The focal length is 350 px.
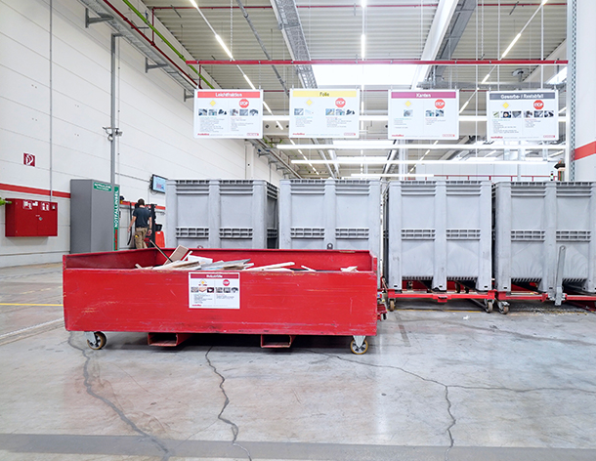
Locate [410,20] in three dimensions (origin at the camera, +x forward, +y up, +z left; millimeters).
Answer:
(10501, 6282, -3390)

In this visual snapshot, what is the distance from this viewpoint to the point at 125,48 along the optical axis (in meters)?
11.9

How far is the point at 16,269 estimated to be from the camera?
863cm

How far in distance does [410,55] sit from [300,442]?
13761 mm

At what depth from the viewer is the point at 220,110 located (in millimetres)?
8182

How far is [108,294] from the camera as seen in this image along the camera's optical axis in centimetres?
328

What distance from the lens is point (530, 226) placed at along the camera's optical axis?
4.90 metres

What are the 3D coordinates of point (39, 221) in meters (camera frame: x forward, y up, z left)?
(8.91, 0.23, 6.46)

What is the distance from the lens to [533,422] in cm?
207

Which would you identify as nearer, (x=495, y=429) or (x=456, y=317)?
(x=495, y=429)

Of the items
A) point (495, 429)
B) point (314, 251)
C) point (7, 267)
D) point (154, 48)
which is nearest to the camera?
point (495, 429)

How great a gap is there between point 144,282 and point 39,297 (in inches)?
142

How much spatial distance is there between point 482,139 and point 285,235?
18.5 meters

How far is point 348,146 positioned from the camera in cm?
1353

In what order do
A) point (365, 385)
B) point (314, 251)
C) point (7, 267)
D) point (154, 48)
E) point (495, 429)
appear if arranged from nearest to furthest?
point (495, 429) < point (365, 385) < point (314, 251) < point (7, 267) < point (154, 48)

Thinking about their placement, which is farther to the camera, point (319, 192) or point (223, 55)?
point (223, 55)

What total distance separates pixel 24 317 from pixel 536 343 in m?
5.94

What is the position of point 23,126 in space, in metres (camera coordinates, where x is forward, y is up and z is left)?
(8.54, 2.48, 6.54)

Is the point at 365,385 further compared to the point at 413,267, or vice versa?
the point at 413,267

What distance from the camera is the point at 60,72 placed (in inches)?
370

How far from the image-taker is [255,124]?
814 centimetres

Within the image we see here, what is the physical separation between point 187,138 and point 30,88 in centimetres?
767

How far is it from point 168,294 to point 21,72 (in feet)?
28.2
